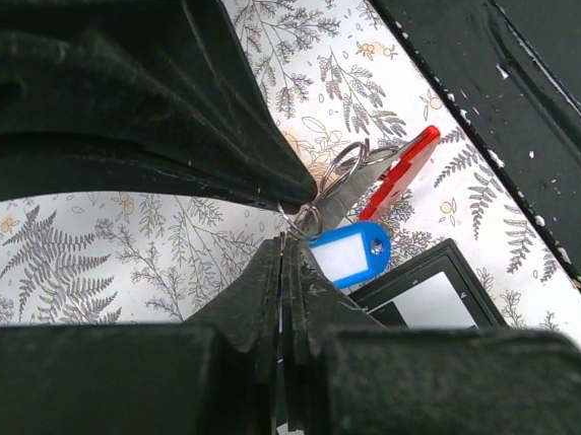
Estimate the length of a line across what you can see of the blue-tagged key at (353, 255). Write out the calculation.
True size ≈ 2.2 cm
Edge pixels: (344, 227), (363, 281)
Size in pixels = √((363 − 344)² + (281 − 227)²) = 57 px
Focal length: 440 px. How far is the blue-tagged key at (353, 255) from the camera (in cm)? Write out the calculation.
Distance = focal length × true size ÷ size in pixels = 440 × 2.2 ÷ 57 = 17.0 cm
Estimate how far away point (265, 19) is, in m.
0.345
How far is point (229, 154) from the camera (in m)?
0.122
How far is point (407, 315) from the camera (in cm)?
27.0
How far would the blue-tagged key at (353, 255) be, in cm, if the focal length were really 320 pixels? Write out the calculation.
Distance = focal length × true size ÷ size in pixels = 320 × 2.2 ÷ 57 = 12.4 cm
